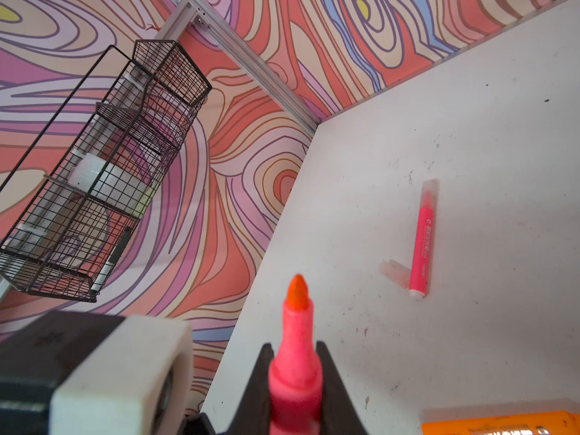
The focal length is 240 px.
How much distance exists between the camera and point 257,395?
67 millimetres

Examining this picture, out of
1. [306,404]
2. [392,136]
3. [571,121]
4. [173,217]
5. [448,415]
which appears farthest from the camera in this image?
[173,217]

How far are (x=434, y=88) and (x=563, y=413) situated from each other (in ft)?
1.268

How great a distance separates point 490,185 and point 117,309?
1.991 ft

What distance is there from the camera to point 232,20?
54.2 centimetres

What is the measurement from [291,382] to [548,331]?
0.222 metres

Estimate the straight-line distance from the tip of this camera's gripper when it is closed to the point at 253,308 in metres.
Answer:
0.417

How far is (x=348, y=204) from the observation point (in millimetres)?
412

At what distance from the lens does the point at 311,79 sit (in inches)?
23.10

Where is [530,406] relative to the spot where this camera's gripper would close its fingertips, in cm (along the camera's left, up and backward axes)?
(-16.7, -7.2, -7.4)

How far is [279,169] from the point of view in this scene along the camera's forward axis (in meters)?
0.650

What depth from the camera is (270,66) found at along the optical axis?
23.81 inches

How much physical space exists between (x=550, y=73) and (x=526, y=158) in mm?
103

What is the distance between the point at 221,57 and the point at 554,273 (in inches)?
25.99

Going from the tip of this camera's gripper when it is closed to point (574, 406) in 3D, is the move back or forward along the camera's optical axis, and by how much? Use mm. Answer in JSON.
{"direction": "forward", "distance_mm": 61}

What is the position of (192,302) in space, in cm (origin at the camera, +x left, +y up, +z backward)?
(21.3, -17.4, -53.1)

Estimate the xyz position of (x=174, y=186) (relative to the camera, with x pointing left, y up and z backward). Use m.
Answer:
(0.243, 0.061, -0.515)

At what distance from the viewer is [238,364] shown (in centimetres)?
44.1

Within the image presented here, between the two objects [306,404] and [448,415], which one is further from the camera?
[448,415]

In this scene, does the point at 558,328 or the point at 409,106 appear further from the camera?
the point at 409,106

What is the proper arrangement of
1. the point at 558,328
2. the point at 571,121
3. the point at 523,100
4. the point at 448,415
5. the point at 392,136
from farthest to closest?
the point at 392,136 > the point at 523,100 > the point at 571,121 > the point at 448,415 > the point at 558,328

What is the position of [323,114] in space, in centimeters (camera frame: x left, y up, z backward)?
(-9.0, 26.7, -66.8)

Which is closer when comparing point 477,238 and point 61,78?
point 477,238

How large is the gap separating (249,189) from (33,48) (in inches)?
16.82

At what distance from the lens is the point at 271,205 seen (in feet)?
2.085

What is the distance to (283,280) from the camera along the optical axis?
0.454 meters

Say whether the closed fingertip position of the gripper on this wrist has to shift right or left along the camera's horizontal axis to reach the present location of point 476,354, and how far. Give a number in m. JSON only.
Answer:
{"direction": "right", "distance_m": 0.156}
